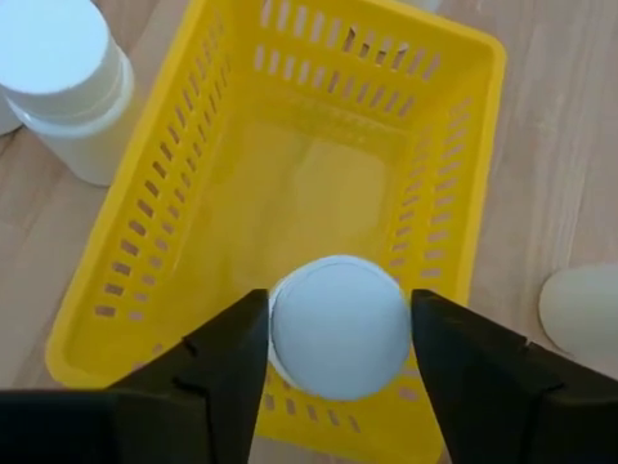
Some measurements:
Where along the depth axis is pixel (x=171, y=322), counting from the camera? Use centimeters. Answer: 16.9 cm
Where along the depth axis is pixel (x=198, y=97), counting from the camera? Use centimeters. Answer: 15.6 cm
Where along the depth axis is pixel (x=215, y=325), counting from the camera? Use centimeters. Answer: 8.1 cm
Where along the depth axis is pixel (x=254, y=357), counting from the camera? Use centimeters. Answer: 8.4 cm
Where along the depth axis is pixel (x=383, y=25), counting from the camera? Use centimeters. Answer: 15.9 cm
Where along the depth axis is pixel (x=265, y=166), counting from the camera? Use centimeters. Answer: 19.1 cm
